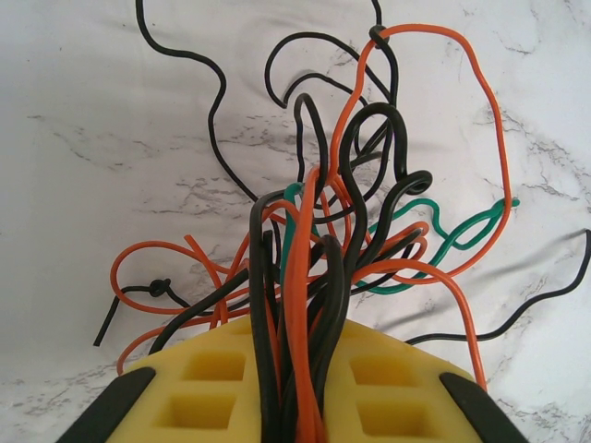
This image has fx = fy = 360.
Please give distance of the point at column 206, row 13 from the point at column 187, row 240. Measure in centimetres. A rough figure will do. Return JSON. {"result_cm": 8}
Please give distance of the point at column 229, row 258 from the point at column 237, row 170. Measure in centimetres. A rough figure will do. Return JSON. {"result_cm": 3}
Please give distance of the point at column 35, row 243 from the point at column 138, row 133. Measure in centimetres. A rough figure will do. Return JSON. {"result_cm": 5}
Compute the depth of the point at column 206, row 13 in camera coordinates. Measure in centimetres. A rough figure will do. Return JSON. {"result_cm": 13}
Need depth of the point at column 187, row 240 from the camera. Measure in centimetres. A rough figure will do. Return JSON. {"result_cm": 13}
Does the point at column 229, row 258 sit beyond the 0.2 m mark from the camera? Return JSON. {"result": false}
